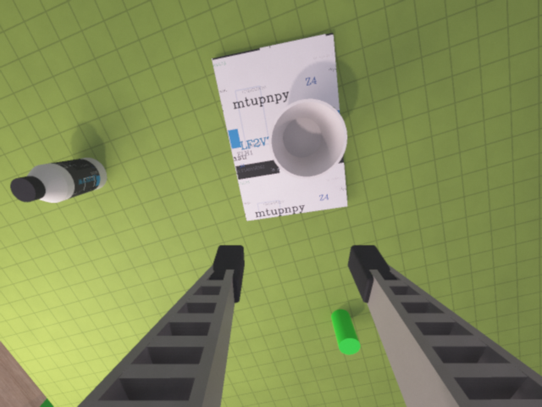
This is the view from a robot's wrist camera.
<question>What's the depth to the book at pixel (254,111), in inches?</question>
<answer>The depth is 13.2 inches.</answer>
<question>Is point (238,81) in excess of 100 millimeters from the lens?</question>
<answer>Yes.</answer>
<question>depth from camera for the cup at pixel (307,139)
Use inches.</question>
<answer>The cup at pixel (307,139) sits about 13.4 inches away.</answer>
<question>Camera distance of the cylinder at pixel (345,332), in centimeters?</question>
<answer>About 39.4 centimeters.</answer>
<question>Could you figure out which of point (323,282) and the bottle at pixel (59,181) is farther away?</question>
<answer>Point (323,282) sits farther back.</answer>
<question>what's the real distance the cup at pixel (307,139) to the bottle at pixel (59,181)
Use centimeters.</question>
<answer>Straight line: 33.0 centimeters.</answer>
